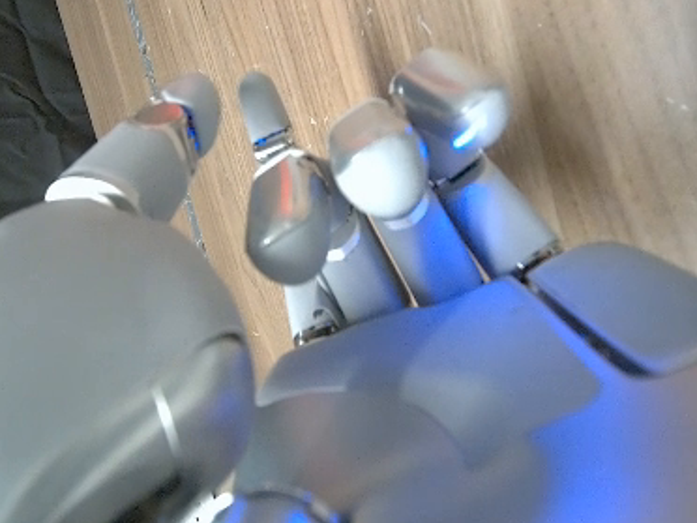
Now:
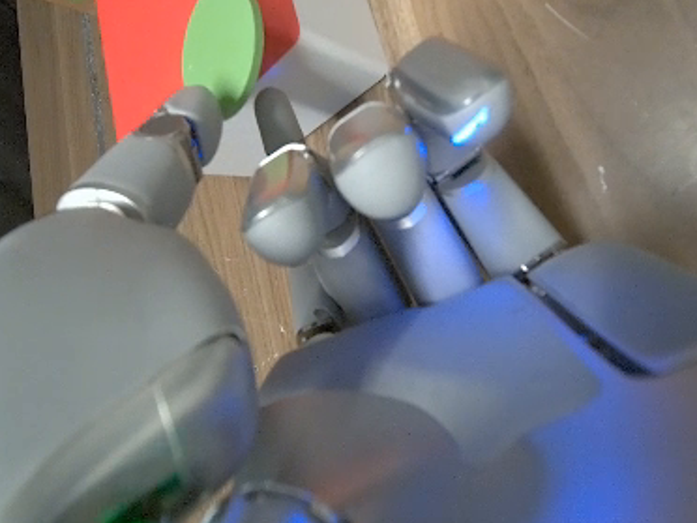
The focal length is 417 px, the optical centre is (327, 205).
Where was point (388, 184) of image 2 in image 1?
moved
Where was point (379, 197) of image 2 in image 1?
moved
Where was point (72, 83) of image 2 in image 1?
out of view
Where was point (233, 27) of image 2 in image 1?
out of view
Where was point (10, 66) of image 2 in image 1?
out of view
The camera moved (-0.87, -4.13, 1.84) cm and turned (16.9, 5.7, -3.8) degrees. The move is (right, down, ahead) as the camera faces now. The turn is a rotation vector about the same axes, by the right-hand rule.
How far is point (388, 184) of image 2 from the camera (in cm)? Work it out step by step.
In image 1: it moved, so can't triangulate
Depth by eye ~ 7.6 cm
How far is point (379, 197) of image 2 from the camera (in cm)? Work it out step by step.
In image 1: it moved, so can't triangulate
Depth by eye ~ 7.7 cm
